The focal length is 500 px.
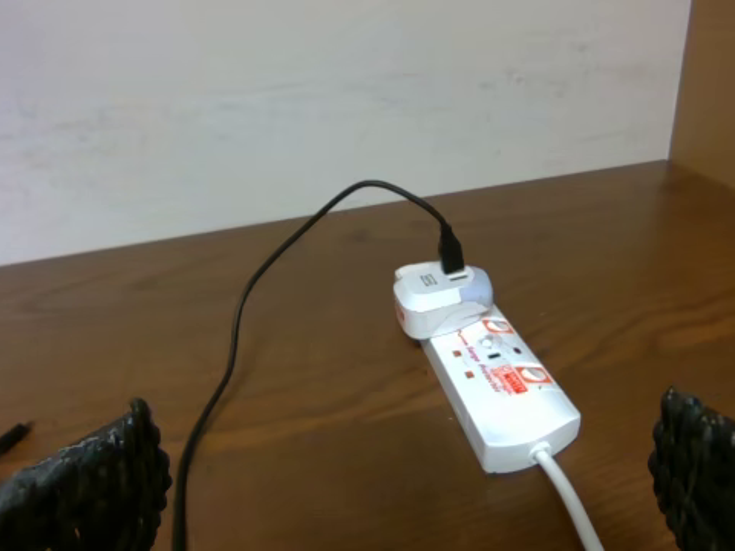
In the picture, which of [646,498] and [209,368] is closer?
[646,498]

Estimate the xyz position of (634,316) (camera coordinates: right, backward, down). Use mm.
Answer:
(215, -385, 33)

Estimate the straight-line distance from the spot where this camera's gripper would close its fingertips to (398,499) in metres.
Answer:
0.20

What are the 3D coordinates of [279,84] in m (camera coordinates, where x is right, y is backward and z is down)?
(-0.095, -0.550, -0.209)

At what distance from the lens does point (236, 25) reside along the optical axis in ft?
1.69

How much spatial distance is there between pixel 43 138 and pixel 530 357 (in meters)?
0.53

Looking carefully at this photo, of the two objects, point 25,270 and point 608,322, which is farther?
point 25,270

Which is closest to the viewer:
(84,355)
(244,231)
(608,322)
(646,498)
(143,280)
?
(646,498)

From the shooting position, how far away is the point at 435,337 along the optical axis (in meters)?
0.35

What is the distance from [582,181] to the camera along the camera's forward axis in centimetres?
63.8

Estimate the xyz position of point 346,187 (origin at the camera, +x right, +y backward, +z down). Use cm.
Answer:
(-2.4, -62.1, -10.9)

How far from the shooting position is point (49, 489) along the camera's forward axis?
0.07 meters

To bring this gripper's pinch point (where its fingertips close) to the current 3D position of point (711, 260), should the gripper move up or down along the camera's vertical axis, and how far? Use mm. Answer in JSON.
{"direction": "up", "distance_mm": 48}

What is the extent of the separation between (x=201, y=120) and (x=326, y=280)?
0.23 m

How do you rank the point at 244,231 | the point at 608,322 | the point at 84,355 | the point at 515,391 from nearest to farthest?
the point at 515,391, the point at 608,322, the point at 84,355, the point at 244,231

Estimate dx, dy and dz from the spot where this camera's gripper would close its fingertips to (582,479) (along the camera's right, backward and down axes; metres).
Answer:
(0.113, -0.170, 0.078)

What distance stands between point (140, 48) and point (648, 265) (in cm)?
54.2

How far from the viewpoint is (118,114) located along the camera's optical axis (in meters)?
0.54

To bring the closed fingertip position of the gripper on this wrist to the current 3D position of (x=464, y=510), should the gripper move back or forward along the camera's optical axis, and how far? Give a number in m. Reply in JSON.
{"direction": "forward", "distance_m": 0.165}

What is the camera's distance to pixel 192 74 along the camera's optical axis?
53.0 cm

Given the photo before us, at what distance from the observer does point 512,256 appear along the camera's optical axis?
0.49 m

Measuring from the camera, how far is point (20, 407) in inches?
14.94

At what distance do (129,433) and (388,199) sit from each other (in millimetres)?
574

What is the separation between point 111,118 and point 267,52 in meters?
0.18

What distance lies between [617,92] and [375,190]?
0.34 metres

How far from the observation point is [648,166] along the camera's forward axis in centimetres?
66.5

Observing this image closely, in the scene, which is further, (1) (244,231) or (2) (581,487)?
(1) (244,231)
